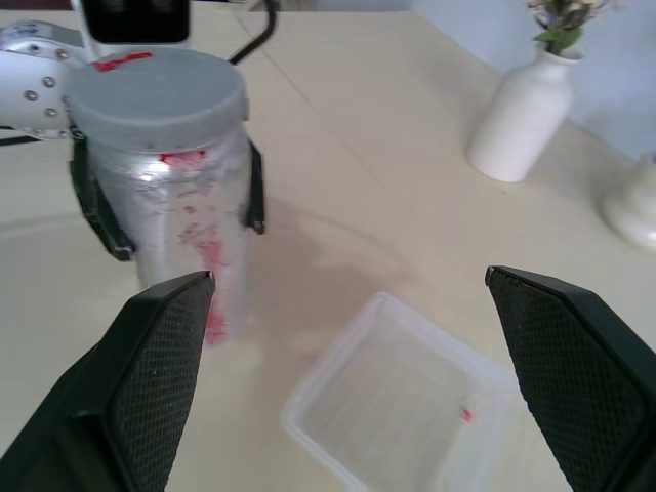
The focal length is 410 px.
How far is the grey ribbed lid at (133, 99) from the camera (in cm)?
11.1
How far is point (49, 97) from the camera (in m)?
0.20
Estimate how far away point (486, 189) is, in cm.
45.9
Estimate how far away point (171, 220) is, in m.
0.13
